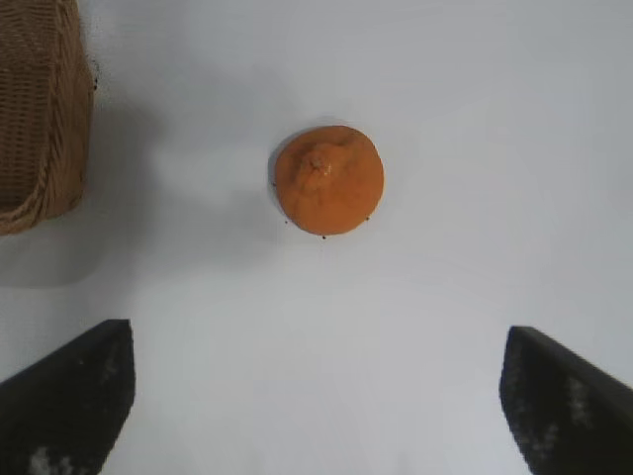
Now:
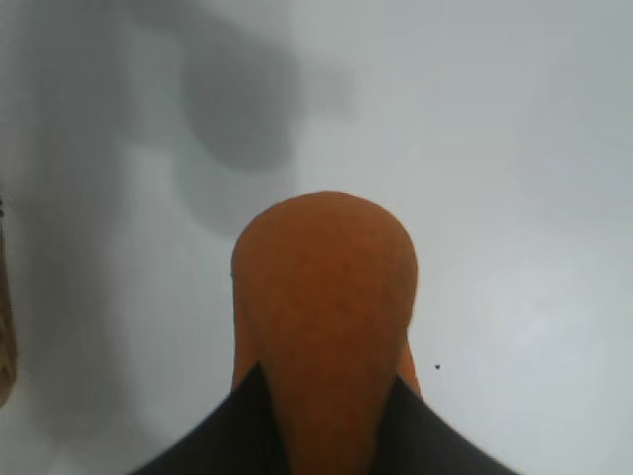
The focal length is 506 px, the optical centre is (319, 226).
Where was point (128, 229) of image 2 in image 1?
[167, 91]
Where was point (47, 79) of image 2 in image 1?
out of view
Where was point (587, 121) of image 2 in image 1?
[470, 14]
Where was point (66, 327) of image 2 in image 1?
[113, 162]
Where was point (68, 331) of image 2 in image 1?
[114, 165]
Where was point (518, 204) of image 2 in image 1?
[432, 66]
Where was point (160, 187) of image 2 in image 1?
[193, 62]
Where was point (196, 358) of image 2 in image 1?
[209, 183]
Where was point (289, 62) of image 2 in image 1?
out of view
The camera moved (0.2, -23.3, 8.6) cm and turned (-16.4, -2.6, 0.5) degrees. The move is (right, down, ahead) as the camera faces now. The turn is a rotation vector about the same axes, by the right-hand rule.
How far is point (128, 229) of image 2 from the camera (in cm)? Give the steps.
In image 1: (167, 91)
Lens distortion: small
With the camera's turn undone = (167, 91) rotated by (16.4, 2.6, -0.5) degrees = (172, -77)
Parallax in y = -77 - 229 = -306 px
Pixels from centre = -77 - 226 = -303 px
Depth = (focal length * move down - pixels from centre * move ahead) / parallax = (506 * (-23.3) - (-303) * 8.6) / (-306) = (-11789.8 - (-2605.8)) / (-306) = -9184 / (-306) = 30.0 cm
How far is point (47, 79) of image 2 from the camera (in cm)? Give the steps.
In image 1: out of view, so can't triangulate
Depth: about 28.5 cm
